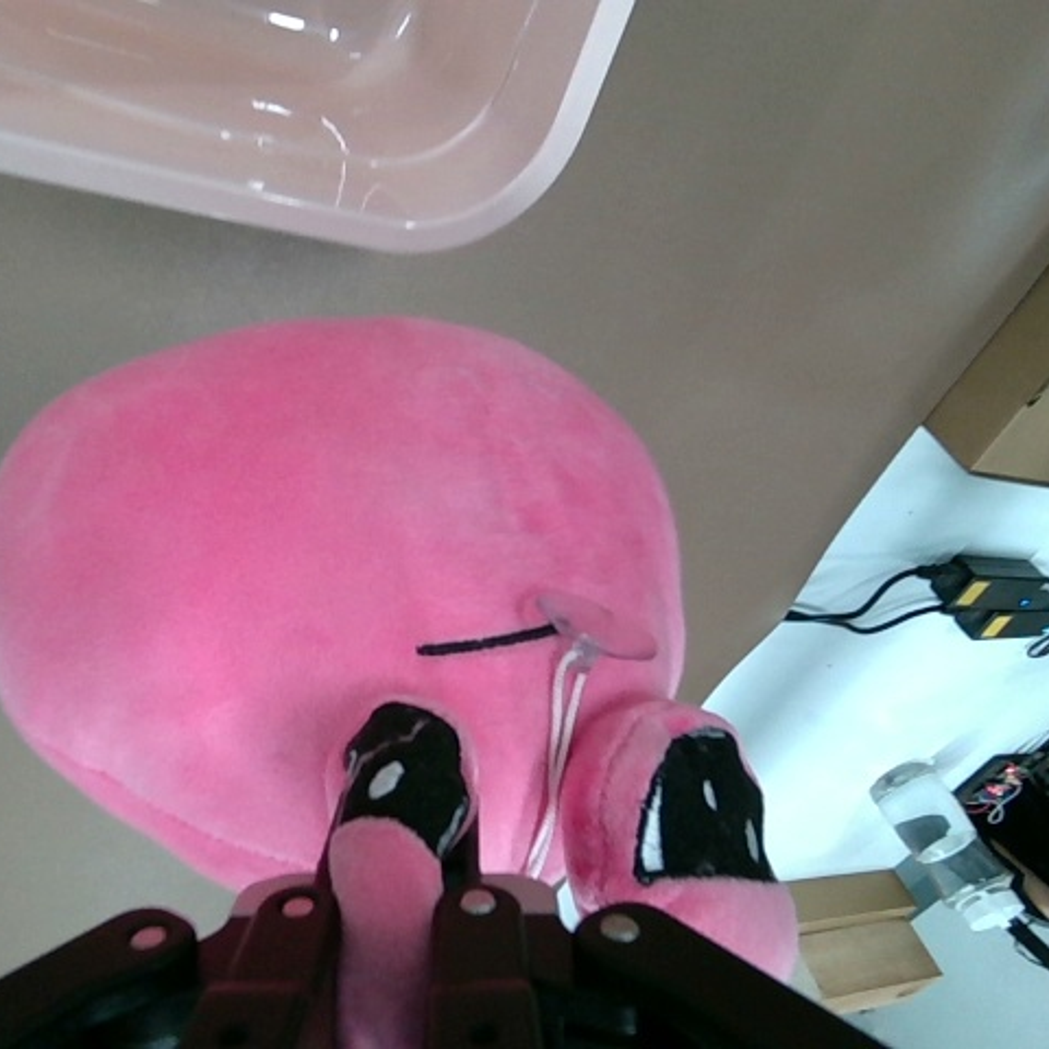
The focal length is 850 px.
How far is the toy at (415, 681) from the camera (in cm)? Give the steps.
Real span ≈ 14.0 cm
Endpoints: (75, 784), (678, 603)
Span in the image = √((678 - 75)² + (784 - 603)²) = 630 px
Depth = focal length · real span / span in the image = 850 · 14.0 / 630 = 18.9 cm
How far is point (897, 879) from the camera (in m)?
1.358
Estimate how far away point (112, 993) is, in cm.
10.0
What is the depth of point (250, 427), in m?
0.202
